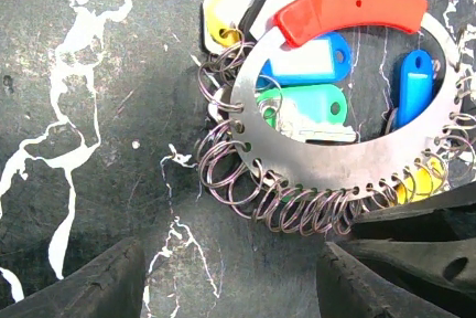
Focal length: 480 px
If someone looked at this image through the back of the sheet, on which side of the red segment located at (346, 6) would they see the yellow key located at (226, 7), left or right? Right.
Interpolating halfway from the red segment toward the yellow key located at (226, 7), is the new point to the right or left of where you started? Left.
